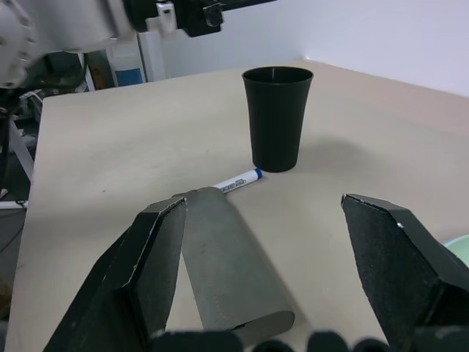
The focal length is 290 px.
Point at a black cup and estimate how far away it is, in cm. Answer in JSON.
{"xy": [277, 117], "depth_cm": 30.7}
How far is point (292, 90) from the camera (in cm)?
28.9
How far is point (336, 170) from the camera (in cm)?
35.1
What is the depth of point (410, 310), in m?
0.07
